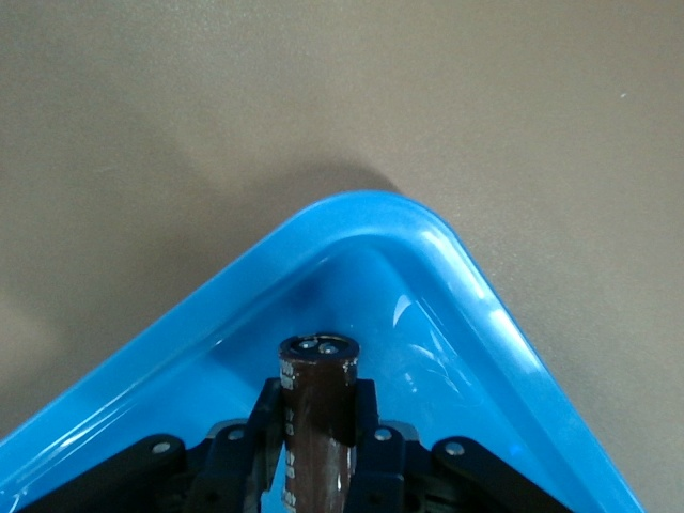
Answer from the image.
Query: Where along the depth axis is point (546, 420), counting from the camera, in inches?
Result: It's 5.7 inches away.
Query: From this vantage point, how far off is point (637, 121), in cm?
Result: Depth: 15.1 centimetres.
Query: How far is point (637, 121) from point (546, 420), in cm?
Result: Roughly 11.4 centimetres in a straight line.
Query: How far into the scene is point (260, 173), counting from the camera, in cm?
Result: The camera is 15.2 centimetres from point (260, 173).
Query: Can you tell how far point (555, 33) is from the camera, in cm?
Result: Roughly 14.2 centimetres.
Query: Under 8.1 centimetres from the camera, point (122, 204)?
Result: No
